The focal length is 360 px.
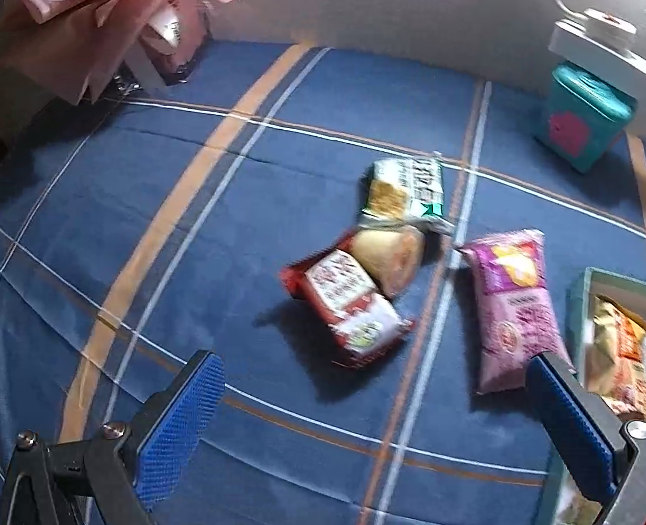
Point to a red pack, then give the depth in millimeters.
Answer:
(348, 311), 211 millimeters

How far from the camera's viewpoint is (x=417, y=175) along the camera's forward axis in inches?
9.94

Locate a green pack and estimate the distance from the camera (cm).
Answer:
(407,188), 24.7 cm

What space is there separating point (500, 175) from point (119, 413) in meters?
0.361

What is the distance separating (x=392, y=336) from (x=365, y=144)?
0.179 metres

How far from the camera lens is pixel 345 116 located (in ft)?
1.064

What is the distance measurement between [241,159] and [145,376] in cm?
19.9

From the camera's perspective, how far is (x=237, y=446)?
0.201m

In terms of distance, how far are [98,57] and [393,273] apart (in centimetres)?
34.4

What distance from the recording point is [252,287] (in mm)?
251

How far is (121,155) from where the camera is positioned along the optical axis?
0.332 meters

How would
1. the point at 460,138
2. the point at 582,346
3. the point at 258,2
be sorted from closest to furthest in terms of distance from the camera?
the point at 582,346 → the point at 460,138 → the point at 258,2

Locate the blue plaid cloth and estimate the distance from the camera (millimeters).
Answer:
(199,259), 265 millimeters

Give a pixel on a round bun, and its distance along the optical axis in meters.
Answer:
[391,250], 0.217 meters

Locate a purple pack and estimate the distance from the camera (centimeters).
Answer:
[514,305], 19.4 centimeters

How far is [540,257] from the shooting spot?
0.680ft

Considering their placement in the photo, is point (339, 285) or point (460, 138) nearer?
point (339, 285)

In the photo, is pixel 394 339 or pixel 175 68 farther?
pixel 175 68

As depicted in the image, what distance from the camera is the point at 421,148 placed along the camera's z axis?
29.7 centimetres

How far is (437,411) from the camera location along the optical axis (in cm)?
20.1

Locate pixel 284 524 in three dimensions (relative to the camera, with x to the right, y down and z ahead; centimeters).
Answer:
(-2.9, 16.0, 17.6)

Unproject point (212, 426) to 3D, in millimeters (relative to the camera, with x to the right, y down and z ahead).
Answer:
(-75, 106, 208)
